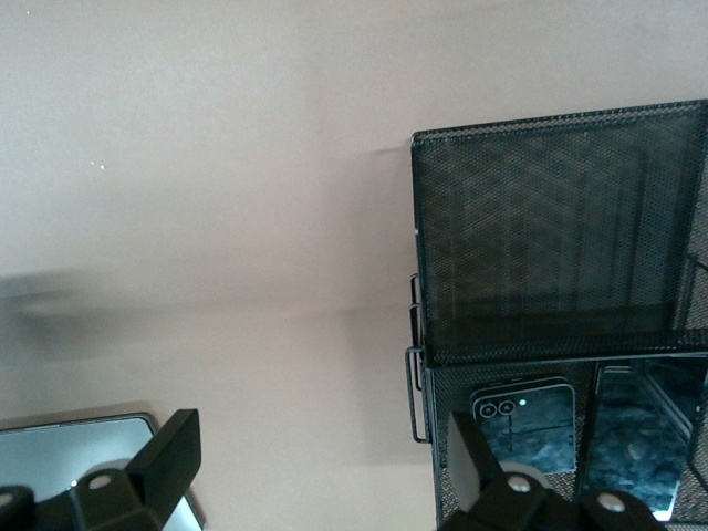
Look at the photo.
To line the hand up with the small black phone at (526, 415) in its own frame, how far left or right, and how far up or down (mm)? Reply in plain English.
The in-plane displacement from the gripper axis to the small black phone at (526, 415) amounts to 134 mm to the right and 63 mm down.
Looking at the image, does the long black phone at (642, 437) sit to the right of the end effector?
Yes
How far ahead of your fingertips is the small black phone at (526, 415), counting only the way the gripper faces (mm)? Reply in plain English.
The approach-axis offset between the TCP and the small black phone at (526, 415) is 134 mm.
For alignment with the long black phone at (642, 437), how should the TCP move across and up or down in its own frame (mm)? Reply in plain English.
The alignment correction needed for the long black phone at (642, 437) in the gripper frame is 219 mm to the right and 80 mm down.
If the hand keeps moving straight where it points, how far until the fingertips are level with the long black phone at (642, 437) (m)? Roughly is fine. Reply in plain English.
In the gripper's forward direction, the gap from the tips to the long black phone at (642, 437) measures 0.13 m.
